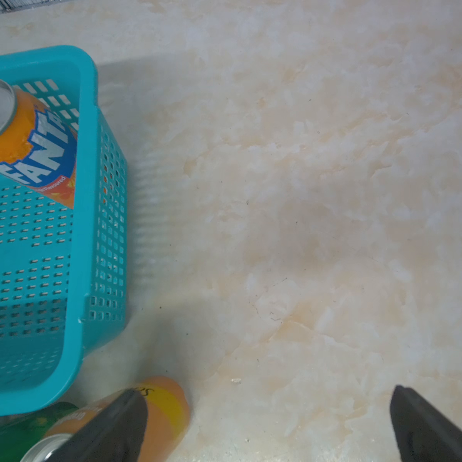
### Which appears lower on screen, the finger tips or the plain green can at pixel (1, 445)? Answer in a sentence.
The plain green can at pixel (1, 445) is lower in the picture.

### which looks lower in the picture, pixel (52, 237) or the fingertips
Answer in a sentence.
In the picture, the fingertips appear lower than pixel (52, 237).

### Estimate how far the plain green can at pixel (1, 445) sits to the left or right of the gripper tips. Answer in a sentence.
The horizontal offset in the image from the tool tip to the plain green can at pixel (1, 445) is 7.5in to the left.

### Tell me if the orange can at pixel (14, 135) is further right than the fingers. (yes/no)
no

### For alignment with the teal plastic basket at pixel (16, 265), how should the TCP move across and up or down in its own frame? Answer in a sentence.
To line the gripper up with the teal plastic basket at pixel (16, 265) in its own frame, it should move 11.3in to the left and 2.4in down.

